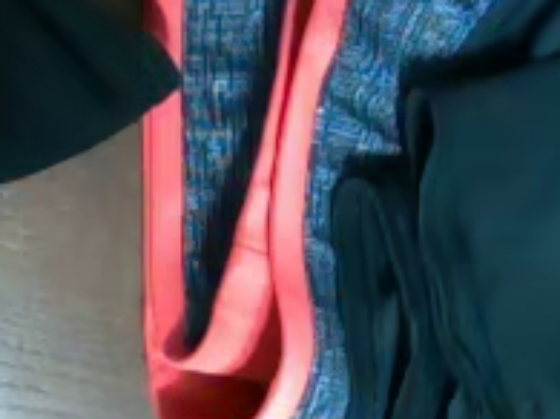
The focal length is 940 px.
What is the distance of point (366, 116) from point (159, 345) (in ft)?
0.273

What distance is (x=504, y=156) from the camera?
29.0 centimetres

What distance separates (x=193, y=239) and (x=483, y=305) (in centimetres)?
9.6

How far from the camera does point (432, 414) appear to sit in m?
0.289

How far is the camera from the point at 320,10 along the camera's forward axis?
0.238 metres

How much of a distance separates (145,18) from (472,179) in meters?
0.107

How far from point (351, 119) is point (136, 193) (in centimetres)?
6.6

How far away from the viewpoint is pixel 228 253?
247 mm

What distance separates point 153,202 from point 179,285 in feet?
0.078

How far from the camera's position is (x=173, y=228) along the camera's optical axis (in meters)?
0.252

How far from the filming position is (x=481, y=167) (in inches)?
11.33

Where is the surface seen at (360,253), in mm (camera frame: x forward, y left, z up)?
(262, -21, -13)

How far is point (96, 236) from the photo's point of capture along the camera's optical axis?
0.883 ft

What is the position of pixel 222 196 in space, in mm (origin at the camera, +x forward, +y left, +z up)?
(252, 16, 3)

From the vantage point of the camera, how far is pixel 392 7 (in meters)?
0.243

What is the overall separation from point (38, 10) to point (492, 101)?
0.446 ft

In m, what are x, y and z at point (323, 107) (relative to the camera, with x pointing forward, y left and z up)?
(0.243, -0.010, 0.025)

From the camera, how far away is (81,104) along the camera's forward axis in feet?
0.736
